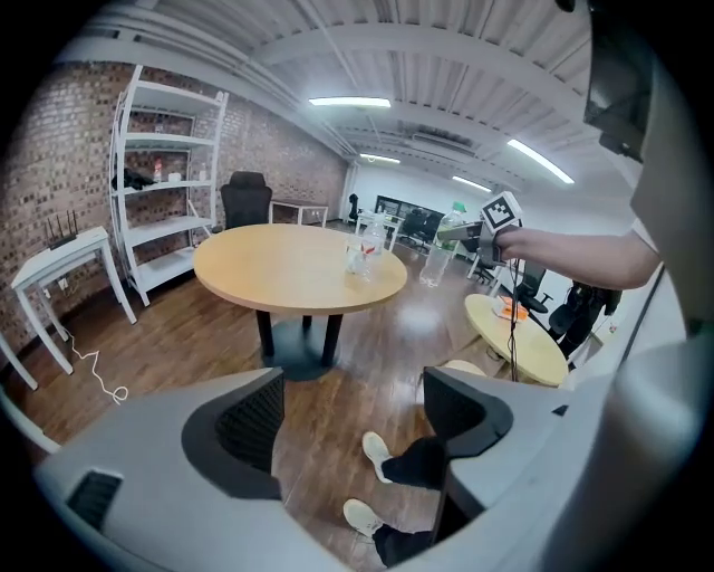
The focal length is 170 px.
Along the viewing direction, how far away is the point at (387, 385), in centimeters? about 101.5 cm
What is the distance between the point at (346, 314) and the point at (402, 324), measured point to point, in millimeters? about 567 mm
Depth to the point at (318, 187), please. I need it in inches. about 176.4 in
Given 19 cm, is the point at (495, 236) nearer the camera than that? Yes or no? no
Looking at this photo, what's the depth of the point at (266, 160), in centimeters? about 243.5 cm
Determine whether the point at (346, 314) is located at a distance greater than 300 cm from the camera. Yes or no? no
